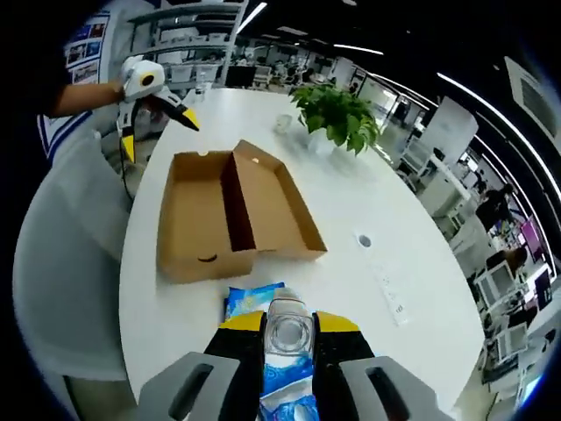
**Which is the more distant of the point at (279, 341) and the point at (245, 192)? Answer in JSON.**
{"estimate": "point at (245, 192)"}

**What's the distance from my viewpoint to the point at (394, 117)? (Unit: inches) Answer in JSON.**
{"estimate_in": 169.3}

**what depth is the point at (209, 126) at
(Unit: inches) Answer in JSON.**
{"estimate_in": 26.3}

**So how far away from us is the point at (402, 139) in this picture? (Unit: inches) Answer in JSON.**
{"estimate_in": 155.0}

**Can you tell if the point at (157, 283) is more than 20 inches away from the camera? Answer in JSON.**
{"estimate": false}

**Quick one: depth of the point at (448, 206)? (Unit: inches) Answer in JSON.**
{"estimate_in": 88.7}

